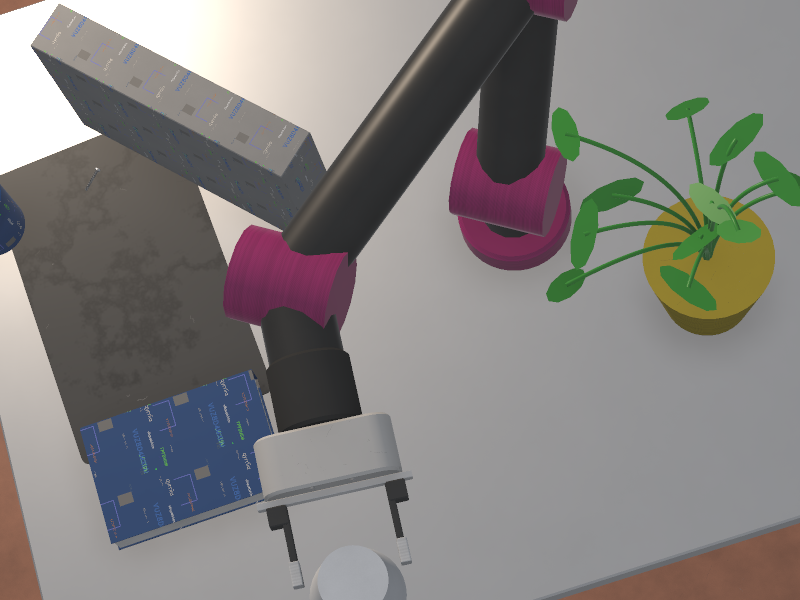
camera-to-book seen at column 178, row 459 distance ... 6.6 feet
d(the spot at pixel column 710, row 260, the box seen at column 180, row 118) ... 1.7 feet
the spot at pixel column 710, row 260 depth (from camera) ... 6.3 feet
the spot at pixel column 242, row 434 range from camera ... 6.6 feet
the box seen at column 180, row 118 depth (from camera) ... 6.4 feet
the spot at pixel column 74, row 321 camera depth ... 6.9 feet
